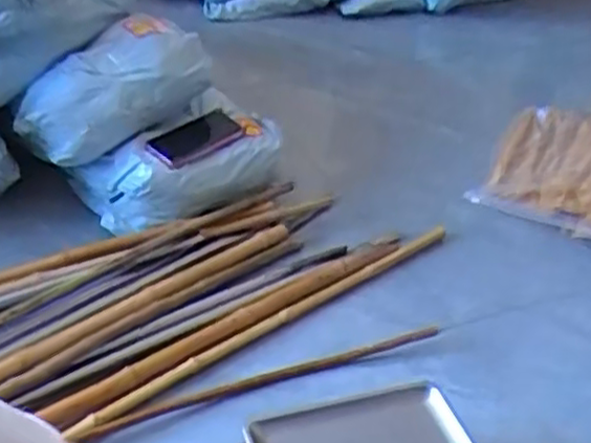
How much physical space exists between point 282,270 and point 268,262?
0.026 metres

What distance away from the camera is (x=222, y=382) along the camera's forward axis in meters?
1.008

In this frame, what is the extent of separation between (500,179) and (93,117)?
0.680m

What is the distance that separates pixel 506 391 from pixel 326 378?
0.816ft

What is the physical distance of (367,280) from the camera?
116.7cm

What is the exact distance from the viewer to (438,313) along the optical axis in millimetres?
1157

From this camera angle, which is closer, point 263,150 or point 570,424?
point 570,424

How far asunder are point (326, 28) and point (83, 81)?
1.096 m

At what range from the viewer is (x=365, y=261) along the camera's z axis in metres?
1.176

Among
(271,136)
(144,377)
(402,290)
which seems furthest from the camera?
(271,136)

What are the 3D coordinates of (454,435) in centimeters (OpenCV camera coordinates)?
(17.6, 23.7, 84.6)

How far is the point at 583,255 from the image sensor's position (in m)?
1.260

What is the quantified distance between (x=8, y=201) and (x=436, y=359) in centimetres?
73.0

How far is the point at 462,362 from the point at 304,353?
0.221 meters

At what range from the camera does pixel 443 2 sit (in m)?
1.897

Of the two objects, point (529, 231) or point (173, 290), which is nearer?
point (173, 290)

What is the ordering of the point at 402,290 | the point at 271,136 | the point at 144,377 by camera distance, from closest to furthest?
1. the point at 144,377
2. the point at 402,290
3. the point at 271,136

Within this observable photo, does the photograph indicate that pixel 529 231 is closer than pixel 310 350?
No

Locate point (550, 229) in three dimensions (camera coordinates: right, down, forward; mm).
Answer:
(413, 14, 1263)

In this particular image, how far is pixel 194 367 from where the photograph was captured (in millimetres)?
1027

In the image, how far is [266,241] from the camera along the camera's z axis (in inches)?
46.36

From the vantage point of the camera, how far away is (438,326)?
3.696 feet

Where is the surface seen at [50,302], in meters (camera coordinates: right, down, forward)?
(-0.349, 0.115, 1.062)
